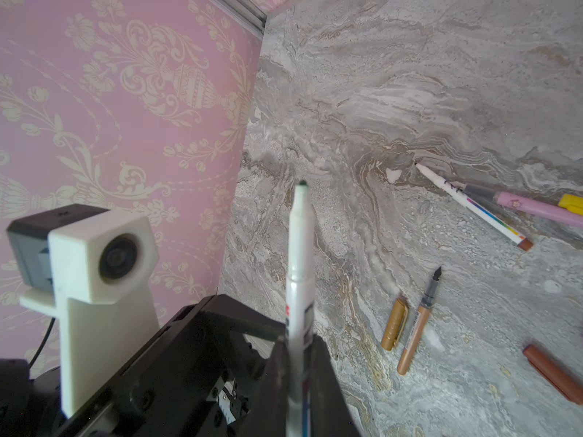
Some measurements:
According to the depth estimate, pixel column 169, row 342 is 0.133 m from the camera.
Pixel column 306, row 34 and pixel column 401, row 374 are 0.535 m apart.
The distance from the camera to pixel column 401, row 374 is 0.279 m.
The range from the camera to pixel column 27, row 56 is 0.385 m.
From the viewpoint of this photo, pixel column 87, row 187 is 0.464 m away.
